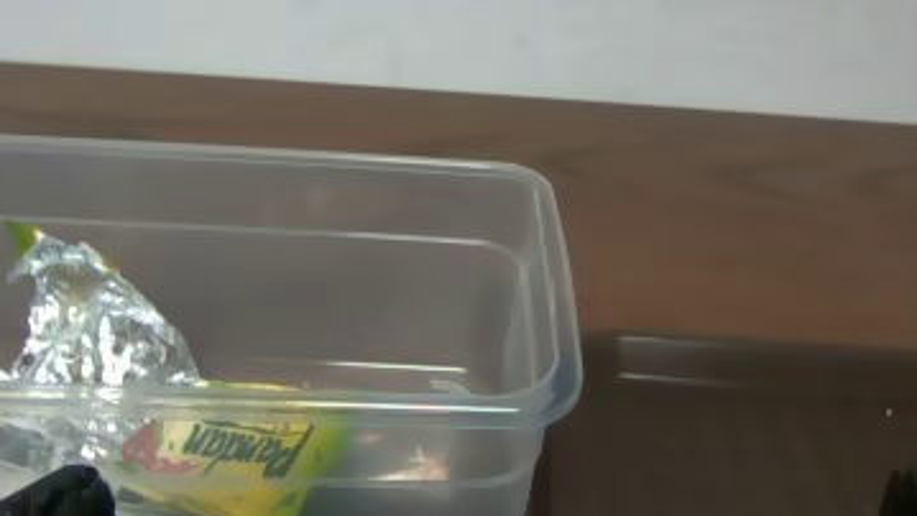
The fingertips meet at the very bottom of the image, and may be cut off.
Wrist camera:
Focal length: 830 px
Where does the brown tray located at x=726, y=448 sit laterally compared with the fingertips? I need it in centimeters.
Answer: Right: 9.2 cm
How far to go forward till I'm level with the brown tray? I need it in centimeters.
Answer: Approximately 18.6 cm
